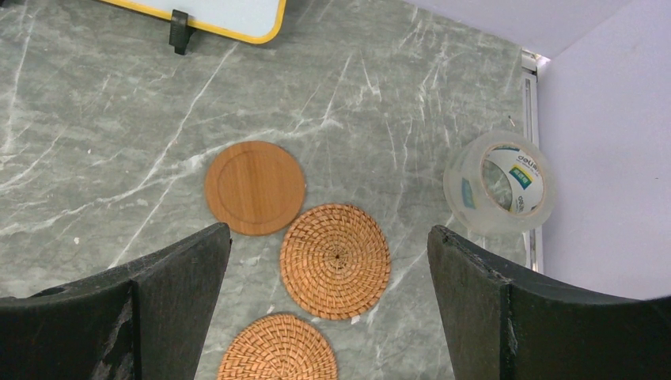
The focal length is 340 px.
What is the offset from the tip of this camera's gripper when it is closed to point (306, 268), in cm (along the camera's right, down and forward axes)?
(-2.6, 5.4, 16.3)

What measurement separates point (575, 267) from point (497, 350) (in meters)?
0.391

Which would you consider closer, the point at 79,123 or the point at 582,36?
the point at 79,123

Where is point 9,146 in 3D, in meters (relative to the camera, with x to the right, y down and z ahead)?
(-0.268, -0.034, 0.275)

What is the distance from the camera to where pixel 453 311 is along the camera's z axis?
115 mm

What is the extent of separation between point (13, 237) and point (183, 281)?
0.254 metres

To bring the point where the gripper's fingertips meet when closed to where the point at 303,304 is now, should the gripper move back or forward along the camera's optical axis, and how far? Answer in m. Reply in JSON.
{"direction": "forward", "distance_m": 0.155}

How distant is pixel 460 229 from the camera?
1.229 feet

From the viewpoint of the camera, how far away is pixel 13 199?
0.266 metres

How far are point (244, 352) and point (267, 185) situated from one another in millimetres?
143

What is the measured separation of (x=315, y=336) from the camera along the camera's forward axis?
11.74 inches

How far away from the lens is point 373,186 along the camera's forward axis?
14.05 inches

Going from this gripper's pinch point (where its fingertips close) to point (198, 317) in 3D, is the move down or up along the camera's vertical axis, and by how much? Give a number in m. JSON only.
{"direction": "down", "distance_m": 0.025}

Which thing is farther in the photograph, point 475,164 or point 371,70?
point 371,70

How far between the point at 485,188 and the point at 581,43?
284 millimetres

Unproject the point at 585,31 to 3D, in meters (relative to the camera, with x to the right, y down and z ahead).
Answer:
(0.320, -0.206, 0.445)

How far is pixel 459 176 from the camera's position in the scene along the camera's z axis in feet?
1.188

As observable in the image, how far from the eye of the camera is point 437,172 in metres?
0.385

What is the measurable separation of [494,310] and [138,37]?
0.380m

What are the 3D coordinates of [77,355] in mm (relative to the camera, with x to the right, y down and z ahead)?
(-50, 32, 65)

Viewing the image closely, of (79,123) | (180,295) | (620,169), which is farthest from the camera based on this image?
(620,169)

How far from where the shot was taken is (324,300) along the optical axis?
0.310 m

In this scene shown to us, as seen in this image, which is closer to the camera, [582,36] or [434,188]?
[434,188]

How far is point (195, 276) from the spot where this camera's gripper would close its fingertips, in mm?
56

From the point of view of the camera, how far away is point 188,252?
0.111m

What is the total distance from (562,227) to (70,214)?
1.685 ft

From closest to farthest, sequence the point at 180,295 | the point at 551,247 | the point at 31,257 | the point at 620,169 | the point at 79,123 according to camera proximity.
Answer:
the point at 180,295 → the point at 31,257 → the point at 79,123 → the point at 620,169 → the point at 551,247
